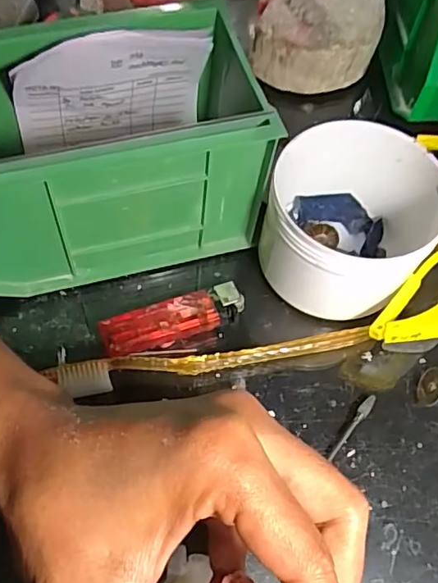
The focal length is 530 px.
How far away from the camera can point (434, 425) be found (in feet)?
0.943

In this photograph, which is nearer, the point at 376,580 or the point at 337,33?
the point at 376,580

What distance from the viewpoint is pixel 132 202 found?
0.280 meters

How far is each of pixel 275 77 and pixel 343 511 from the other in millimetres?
324

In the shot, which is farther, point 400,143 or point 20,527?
point 400,143

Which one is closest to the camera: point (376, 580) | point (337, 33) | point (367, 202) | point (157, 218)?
point (376, 580)

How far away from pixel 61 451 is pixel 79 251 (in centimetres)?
15.8

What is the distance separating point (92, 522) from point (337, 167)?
25.8cm

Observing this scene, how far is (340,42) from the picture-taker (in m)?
0.383

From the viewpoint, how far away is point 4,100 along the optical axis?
1.032 ft

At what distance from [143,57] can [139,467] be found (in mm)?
234

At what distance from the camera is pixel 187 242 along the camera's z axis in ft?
1.075

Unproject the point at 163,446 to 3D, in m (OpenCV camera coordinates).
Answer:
(-0.017, 0.046, 0.150)

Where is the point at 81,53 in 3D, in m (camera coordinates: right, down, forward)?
(-0.069, -0.115, 0.290)

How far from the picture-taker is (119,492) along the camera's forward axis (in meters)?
0.148

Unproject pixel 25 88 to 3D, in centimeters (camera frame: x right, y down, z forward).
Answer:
(-10.2, -10.2, 29.8)

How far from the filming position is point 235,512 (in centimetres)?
14.2

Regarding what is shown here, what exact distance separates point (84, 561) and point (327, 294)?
19.9cm

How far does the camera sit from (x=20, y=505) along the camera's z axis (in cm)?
15.2

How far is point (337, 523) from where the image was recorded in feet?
0.529

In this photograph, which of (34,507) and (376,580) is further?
(376,580)

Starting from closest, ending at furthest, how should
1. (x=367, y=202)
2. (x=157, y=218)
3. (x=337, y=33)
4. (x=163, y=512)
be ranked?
(x=163, y=512)
(x=157, y=218)
(x=367, y=202)
(x=337, y=33)
